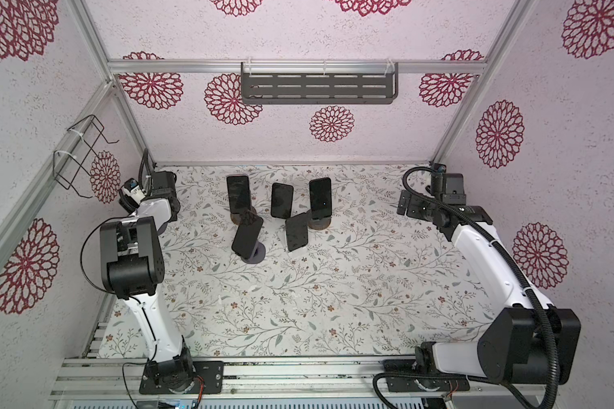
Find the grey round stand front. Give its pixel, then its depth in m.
(259, 252), 0.984 m
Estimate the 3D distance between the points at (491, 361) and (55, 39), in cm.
112.9
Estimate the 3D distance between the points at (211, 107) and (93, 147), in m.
0.408
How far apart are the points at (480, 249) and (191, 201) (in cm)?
90.8
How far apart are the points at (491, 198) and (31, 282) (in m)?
1.293
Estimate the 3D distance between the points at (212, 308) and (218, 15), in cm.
83.4
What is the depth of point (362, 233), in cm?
103.0
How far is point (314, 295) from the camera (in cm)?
89.6
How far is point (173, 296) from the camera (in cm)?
89.3
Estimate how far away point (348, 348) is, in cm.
80.2
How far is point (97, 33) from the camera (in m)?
0.875
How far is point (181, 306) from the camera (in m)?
0.872
